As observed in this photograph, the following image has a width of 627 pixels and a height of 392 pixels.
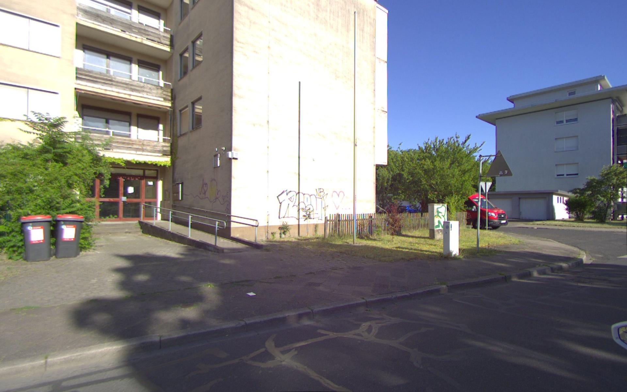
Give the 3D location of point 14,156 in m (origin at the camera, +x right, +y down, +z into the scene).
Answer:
(-9.15, -1.20, 9.75)

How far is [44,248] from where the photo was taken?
7.76 metres

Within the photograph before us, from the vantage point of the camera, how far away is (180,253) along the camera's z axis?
30.3ft

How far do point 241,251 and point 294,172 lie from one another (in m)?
5.17

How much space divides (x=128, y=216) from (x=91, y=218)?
8.18 m

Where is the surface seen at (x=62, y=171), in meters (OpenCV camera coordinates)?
(-6.98, -0.71, 8.85)

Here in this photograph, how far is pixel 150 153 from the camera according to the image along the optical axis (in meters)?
16.1

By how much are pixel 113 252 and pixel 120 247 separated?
106 cm

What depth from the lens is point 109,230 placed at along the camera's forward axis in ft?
46.2

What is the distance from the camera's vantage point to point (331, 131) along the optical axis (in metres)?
15.2

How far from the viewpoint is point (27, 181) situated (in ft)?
27.2

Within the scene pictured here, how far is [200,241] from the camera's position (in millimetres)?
10104

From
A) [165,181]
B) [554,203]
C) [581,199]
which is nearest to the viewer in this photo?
[165,181]

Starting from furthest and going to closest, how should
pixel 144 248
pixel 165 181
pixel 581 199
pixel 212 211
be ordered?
pixel 581 199 > pixel 165 181 > pixel 212 211 > pixel 144 248

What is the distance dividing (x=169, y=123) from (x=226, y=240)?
902cm

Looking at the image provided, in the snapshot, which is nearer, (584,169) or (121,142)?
(121,142)

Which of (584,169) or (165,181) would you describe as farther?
(584,169)

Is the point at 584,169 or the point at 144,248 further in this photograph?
the point at 584,169

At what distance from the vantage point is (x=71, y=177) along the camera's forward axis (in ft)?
29.1

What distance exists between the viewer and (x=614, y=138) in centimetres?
3212

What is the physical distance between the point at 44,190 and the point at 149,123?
9935 millimetres

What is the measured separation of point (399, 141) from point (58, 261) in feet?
183

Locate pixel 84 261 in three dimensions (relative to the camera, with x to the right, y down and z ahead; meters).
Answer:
(-5.55, 1.45, 7.72)
